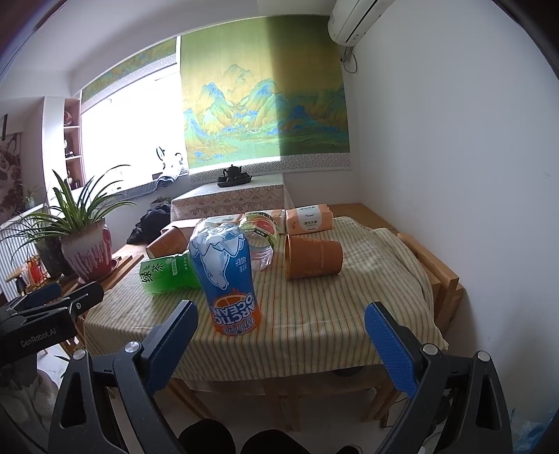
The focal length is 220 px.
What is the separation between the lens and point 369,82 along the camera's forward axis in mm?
1201

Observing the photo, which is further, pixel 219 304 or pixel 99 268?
pixel 99 268

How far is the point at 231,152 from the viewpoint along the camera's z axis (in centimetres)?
176.2

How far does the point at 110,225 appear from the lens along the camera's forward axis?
6.594 feet

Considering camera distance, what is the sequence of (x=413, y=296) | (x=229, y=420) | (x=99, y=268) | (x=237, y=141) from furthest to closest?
(x=237, y=141)
(x=229, y=420)
(x=99, y=268)
(x=413, y=296)

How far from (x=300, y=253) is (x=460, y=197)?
0.841 meters

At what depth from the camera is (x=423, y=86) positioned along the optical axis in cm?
67.5

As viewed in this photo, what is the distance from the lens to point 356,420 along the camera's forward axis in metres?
0.629

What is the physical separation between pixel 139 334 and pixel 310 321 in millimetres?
245

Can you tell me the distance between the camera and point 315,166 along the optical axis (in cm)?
182.3

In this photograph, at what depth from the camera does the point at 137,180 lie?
208.7cm

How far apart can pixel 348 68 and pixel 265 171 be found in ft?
4.132

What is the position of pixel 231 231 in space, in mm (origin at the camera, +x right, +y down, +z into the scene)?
(-51, -11, 223)

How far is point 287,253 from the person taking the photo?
14.88 inches

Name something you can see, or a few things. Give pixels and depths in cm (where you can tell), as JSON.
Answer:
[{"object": "orange paper cup", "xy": [169, 241], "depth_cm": 42.9}, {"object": "blue-and-orange cup", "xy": [227, 275], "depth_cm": 21.5}, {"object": "clear labelled cup", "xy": [260, 234]}, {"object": "green cup", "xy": [167, 272], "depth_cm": 30.8}]

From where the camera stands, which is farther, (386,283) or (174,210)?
(174,210)

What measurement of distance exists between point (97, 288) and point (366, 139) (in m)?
1.877

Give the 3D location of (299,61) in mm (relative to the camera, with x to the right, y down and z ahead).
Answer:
(166, -1590, 1400)
